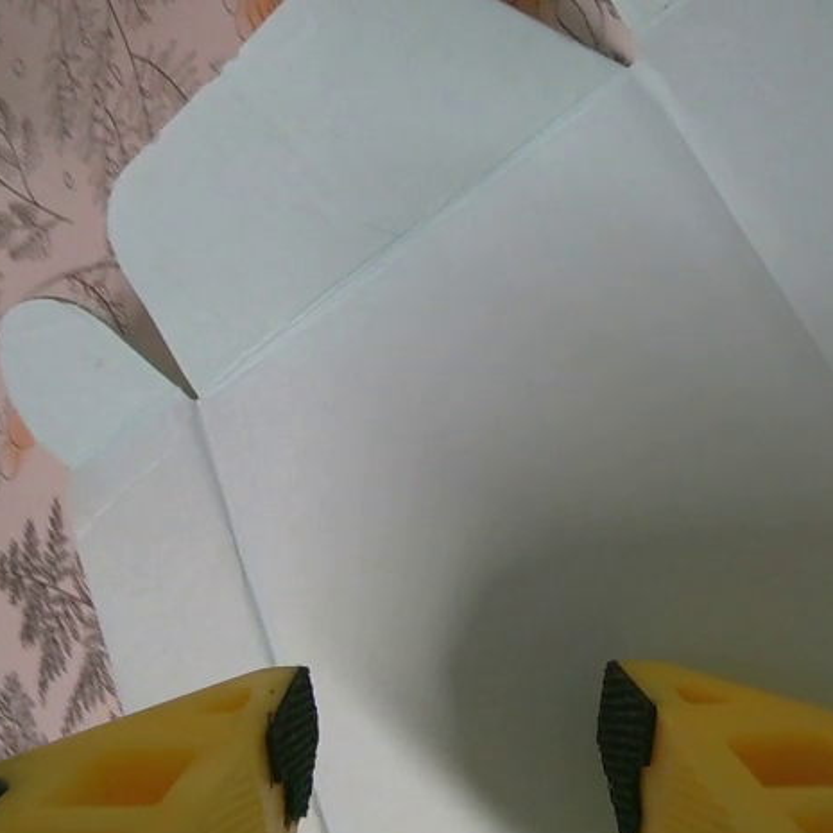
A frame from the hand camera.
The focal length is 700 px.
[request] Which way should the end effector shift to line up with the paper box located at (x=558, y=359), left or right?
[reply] right
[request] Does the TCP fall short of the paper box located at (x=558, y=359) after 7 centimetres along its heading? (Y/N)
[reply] N
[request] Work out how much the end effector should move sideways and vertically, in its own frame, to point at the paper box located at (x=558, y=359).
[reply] right: 1.4 centimetres; up: 3.7 centimetres
